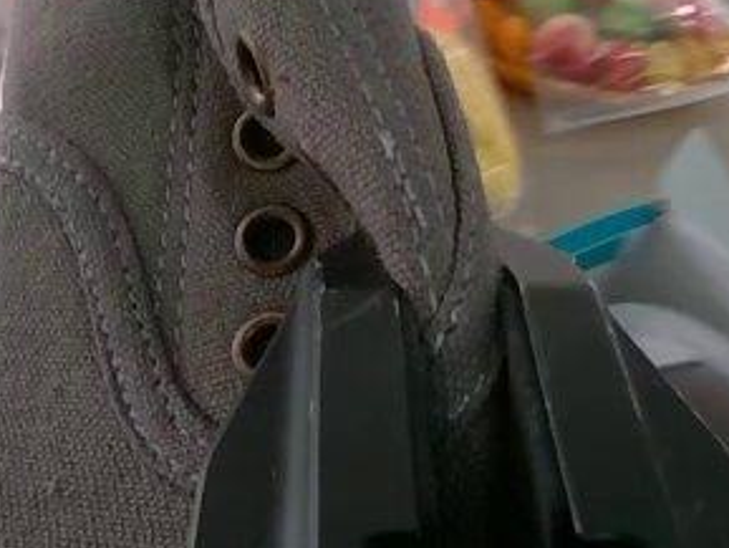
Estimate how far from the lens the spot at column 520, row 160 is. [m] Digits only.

0.430

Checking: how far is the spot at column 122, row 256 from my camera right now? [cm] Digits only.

10.6

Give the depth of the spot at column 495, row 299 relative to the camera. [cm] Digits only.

8.2

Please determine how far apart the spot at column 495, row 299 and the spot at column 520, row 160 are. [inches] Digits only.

14.0

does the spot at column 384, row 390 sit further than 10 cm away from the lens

No

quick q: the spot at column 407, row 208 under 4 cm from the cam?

No

